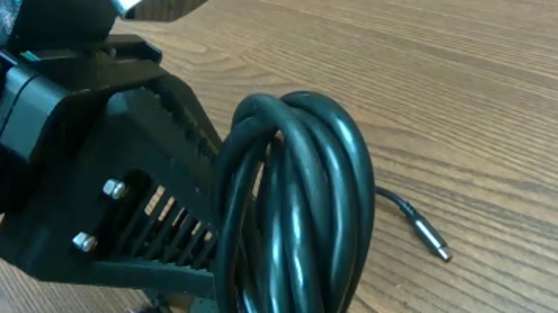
depth reading for the spot at pixel <235, 252> (centimeters): 11.6
the spot at pixel <162, 266> camera distance (centimeters): 16.3
camera-to-spot at pixel <322, 36> distance (centimeters): 50.3
